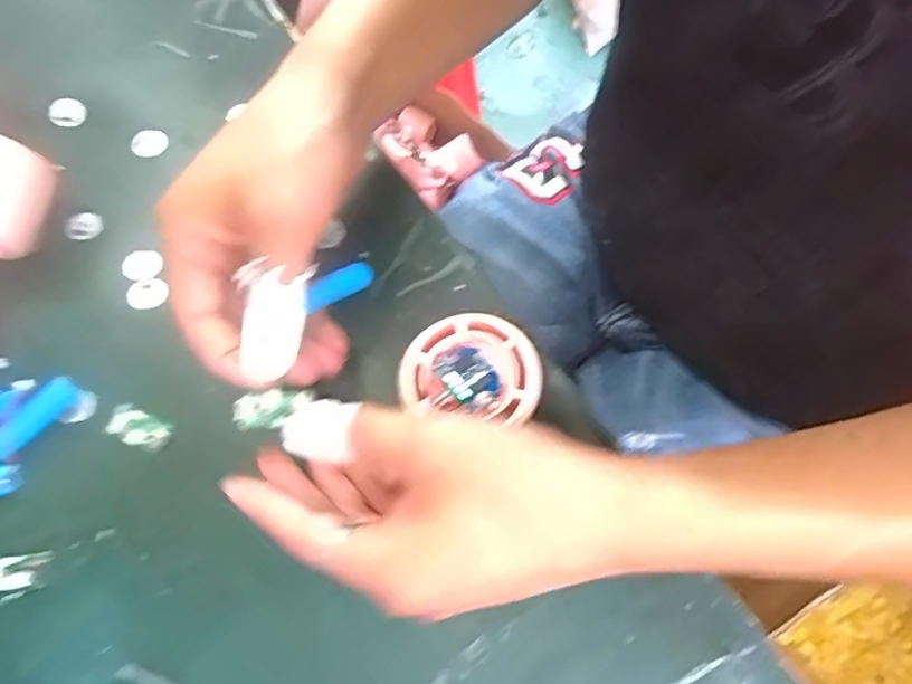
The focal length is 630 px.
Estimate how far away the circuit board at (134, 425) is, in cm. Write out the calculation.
Endpoints: (111, 414), (168, 442)
True span ~ 3.1 cm
Apparent span = sqrt((168 - 111)**2 + (442 - 414)**2) = 64 px
Distance = focal length * true span / apparent span = 630 * 3.1 / 64 = 30.5 cm
